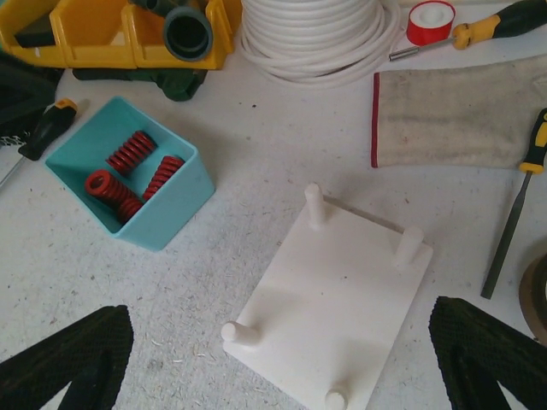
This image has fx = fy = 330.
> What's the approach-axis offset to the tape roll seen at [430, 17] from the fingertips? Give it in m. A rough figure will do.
0.38 m.
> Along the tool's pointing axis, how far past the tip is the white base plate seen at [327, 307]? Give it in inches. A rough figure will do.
5 in.
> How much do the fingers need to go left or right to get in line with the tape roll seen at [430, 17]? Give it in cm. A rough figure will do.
18 cm right.
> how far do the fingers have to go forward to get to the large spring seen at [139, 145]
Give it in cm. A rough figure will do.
31 cm.
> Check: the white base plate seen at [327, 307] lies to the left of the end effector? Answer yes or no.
No.
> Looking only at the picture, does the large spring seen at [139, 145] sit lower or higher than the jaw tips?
Higher.
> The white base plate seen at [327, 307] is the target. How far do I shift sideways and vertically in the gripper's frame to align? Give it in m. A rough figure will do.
0.04 m right / 0.13 m down.
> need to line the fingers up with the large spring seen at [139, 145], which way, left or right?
Left.
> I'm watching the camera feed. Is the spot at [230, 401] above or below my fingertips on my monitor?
Below.
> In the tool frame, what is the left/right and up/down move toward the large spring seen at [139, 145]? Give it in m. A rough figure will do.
0.16 m left / 0.04 m down.
